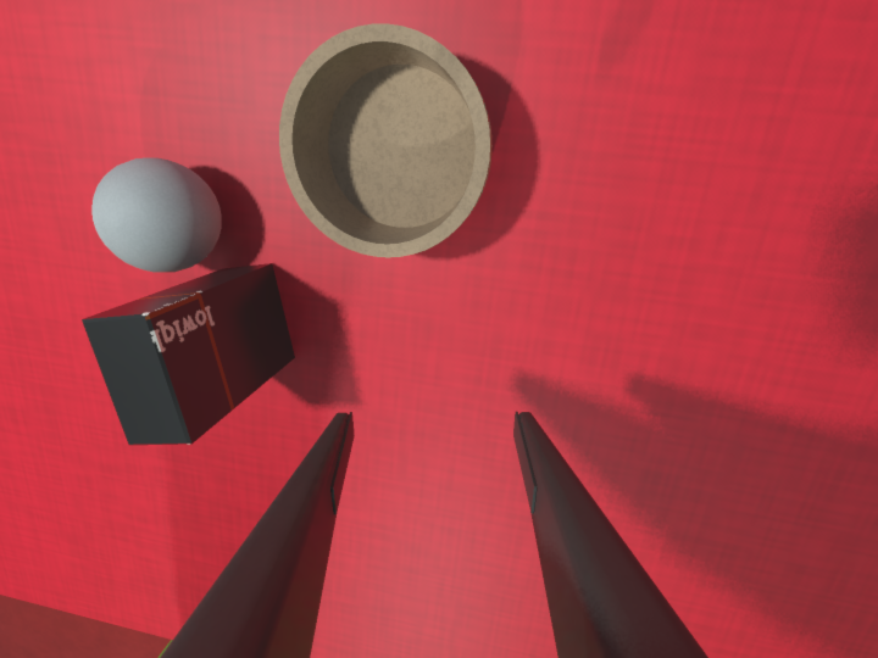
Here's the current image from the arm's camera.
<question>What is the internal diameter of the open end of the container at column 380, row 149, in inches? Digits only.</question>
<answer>2.2</answer>
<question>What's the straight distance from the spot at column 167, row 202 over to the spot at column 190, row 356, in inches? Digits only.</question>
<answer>2.1</answer>
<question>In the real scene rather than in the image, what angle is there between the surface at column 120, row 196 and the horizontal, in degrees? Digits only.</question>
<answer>25</answer>
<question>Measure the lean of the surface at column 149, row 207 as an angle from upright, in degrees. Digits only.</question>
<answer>54</answer>
